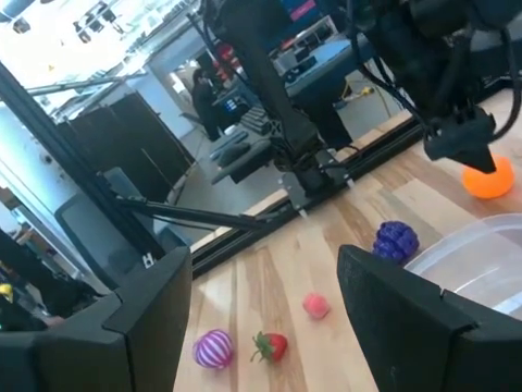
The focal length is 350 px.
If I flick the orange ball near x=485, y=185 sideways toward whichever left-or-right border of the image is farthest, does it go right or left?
left

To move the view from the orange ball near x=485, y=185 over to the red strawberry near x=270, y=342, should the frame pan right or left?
left

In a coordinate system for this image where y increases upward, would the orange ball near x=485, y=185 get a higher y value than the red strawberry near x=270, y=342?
yes

